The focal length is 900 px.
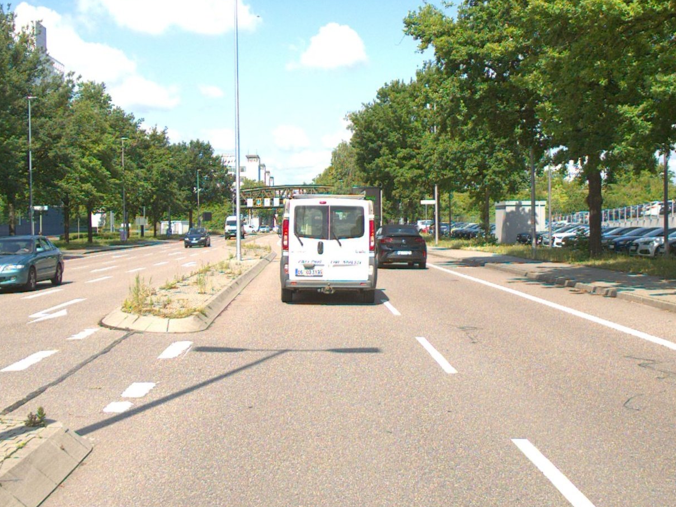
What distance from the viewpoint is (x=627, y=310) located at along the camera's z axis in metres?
16.7

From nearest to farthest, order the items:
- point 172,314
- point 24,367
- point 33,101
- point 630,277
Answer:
point 24,367 → point 172,314 → point 630,277 → point 33,101

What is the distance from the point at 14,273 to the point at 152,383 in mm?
15775

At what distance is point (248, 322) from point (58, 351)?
12.0ft

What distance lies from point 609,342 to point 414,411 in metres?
5.39

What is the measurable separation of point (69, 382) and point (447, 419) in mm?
3735

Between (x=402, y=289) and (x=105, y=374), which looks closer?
(x=105, y=374)

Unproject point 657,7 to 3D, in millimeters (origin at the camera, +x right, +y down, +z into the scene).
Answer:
(6239, -4582, 17584)

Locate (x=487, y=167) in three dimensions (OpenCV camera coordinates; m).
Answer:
(8.85, -4.88, 53.57)

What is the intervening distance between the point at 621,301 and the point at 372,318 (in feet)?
21.6

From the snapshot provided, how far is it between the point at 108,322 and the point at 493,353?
6031 millimetres

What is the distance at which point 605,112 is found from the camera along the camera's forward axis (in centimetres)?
2539

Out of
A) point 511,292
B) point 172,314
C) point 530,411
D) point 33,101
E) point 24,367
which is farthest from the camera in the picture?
point 33,101

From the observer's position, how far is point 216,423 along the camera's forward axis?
6.99 meters

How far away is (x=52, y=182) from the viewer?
71.7 m

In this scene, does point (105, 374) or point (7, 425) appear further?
point (105, 374)

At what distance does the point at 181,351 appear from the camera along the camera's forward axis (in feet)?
35.3

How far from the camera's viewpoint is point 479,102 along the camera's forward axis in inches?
1273

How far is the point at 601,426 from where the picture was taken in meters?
7.03

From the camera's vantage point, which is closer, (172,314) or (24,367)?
(24,367)

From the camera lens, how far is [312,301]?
695 inches

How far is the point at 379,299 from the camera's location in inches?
712

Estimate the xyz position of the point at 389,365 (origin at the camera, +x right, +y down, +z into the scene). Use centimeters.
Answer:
(56, 116, 994)
